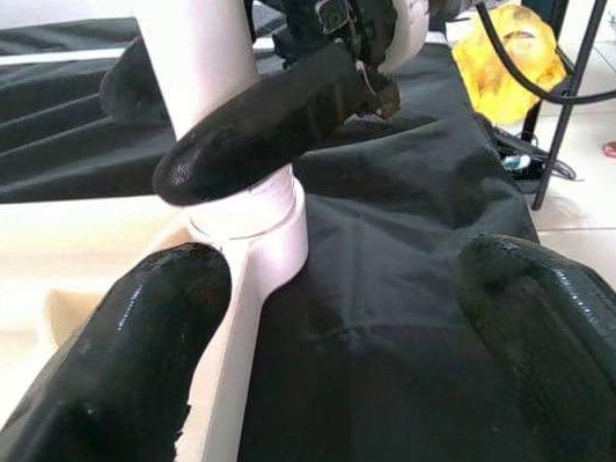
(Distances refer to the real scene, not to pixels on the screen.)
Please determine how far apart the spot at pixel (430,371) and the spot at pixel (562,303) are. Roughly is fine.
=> Just about 149 mm.
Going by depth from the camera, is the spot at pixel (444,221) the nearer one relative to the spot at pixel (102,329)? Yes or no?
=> No
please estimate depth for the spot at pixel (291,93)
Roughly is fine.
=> It's about 141 mm away.
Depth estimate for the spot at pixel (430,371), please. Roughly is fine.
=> 207 mm, roughly.
